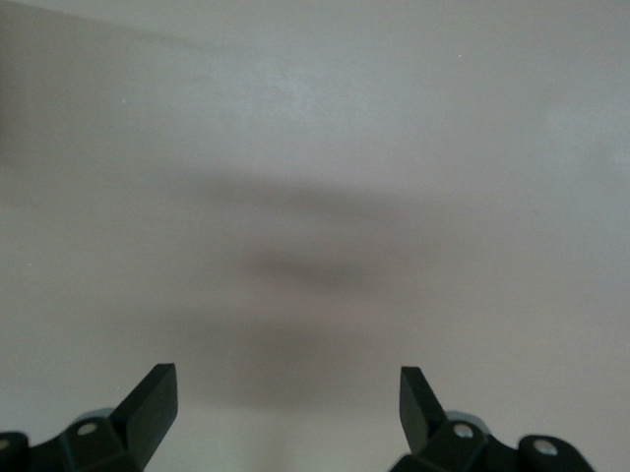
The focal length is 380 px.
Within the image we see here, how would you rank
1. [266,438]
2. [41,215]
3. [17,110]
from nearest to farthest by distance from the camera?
[17,110] < [41,215] < [266,438]

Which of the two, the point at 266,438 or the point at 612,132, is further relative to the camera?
the point at 266,438

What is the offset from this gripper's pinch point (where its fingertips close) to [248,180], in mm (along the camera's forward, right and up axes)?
(308, -75, 131)

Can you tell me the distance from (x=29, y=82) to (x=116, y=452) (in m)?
0.49

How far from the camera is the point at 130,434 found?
11.5 centimetres

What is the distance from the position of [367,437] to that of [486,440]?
21.28 inches

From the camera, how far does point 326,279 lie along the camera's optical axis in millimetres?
510

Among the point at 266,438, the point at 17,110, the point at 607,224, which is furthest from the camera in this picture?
the point at 266,438

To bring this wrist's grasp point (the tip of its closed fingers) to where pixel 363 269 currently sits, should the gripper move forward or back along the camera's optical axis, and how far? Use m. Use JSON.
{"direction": "forward", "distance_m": 0.345}

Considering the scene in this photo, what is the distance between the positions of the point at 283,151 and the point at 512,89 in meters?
0.29

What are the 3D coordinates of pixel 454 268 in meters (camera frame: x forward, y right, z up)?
(0.514, 0.185, -0.043)

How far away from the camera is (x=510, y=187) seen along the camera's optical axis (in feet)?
1.60

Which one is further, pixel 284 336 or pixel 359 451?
pixel 359 451

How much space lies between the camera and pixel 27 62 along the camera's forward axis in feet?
1.40

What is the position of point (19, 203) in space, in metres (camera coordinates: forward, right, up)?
(0.467, -0.369, 0.043)

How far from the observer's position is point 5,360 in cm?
52.1

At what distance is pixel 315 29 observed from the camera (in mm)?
431

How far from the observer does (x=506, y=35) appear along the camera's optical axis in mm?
441

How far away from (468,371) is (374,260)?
227 mm

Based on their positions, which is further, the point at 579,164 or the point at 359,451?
the point at 359,451

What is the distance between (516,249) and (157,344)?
1.666ft

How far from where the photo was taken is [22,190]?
18.24 inches

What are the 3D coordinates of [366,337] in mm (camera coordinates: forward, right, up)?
(535, 69, -141)

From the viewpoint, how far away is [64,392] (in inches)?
21.16

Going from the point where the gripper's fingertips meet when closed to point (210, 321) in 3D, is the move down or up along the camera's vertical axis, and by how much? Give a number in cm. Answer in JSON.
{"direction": "down", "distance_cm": 5.4}

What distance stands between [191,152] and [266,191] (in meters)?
0.10

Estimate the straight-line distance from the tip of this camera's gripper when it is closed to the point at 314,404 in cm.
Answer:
43.8
